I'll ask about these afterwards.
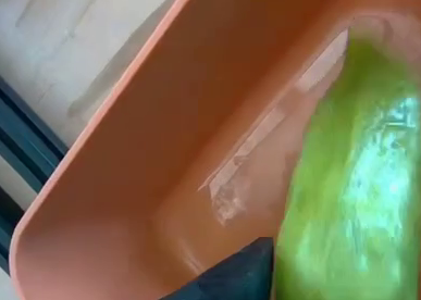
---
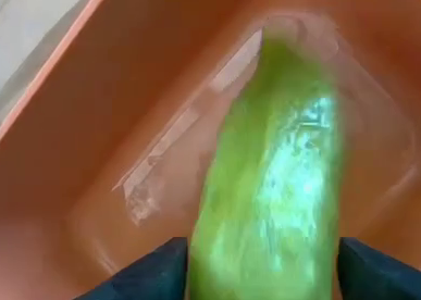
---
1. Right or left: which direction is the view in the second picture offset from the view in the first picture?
Right.
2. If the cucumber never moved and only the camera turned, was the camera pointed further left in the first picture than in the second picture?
Yes.
